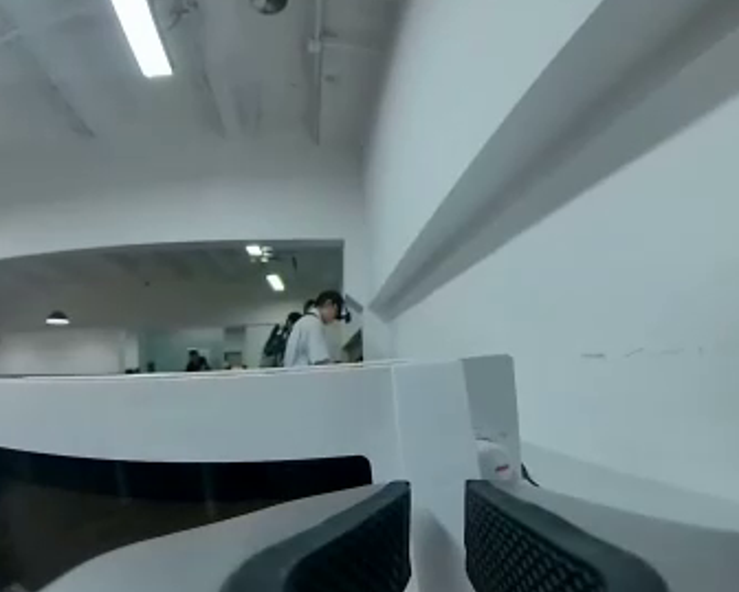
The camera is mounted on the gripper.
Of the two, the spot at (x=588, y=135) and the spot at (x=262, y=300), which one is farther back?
spot at (x=262, y=300)

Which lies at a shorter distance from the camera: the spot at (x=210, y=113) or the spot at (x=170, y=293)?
spot at (x=210, y=113)

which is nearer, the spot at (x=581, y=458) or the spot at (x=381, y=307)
spot at (x=581, y=458)

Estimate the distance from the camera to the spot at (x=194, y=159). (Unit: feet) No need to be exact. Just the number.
10

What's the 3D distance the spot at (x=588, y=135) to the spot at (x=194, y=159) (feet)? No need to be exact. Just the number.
11

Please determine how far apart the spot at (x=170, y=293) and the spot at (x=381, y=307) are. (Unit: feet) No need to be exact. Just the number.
12

